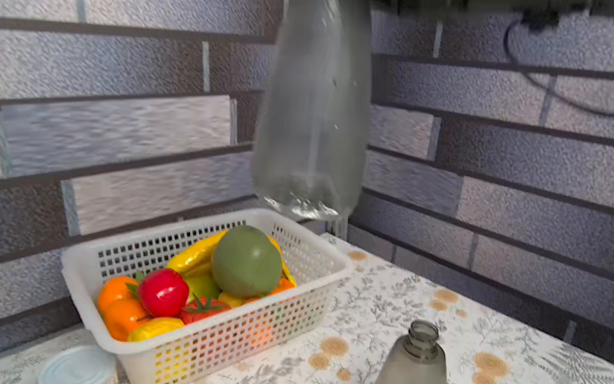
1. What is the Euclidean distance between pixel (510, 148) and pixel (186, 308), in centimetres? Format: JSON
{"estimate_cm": 57.4}
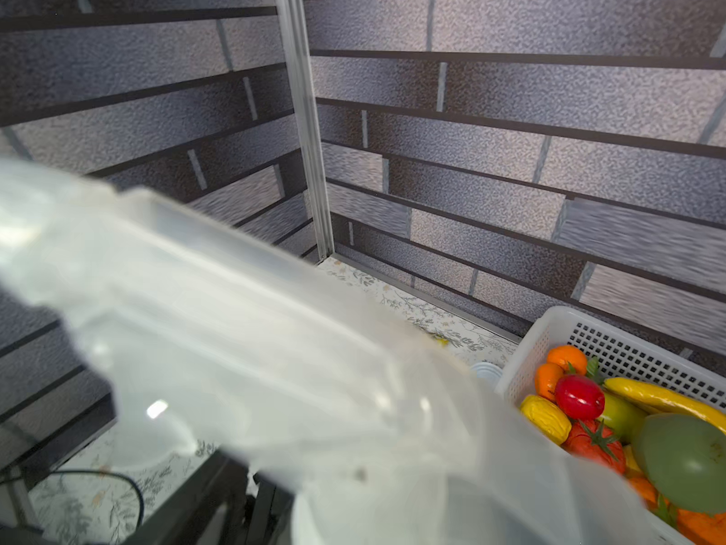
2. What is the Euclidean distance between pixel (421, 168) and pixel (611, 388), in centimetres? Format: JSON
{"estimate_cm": 48.2}
